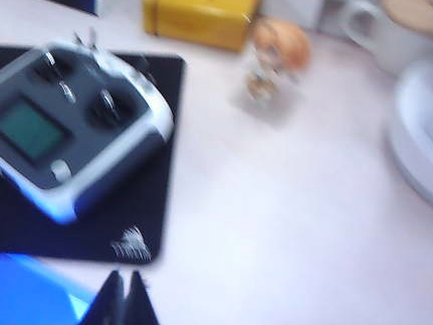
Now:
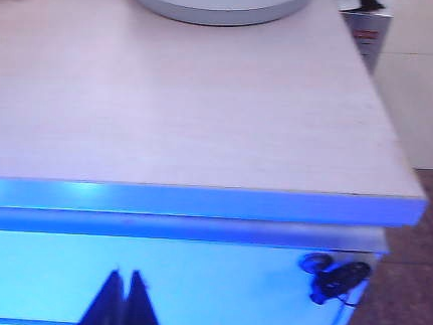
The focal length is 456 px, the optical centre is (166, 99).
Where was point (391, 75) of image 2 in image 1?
out of view
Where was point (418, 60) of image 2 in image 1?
out of view
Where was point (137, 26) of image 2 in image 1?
[394, 207]
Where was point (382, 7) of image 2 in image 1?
out of view
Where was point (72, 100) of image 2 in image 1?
[324, 299]
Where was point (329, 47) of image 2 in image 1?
out of view
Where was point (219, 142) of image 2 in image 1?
out of view
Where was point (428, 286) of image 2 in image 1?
out of view
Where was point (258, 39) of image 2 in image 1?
out of view
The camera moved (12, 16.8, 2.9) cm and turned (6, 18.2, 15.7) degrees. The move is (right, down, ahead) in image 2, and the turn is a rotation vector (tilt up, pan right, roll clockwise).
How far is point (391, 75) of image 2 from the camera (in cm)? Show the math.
Match in image 1: out of view, so can't triangulate
Depth by eye ~ 164.7 cm
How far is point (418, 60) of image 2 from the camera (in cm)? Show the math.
Match in image 1: out of view, so can't triangulate
Depth by eye ~ 172.5 cm
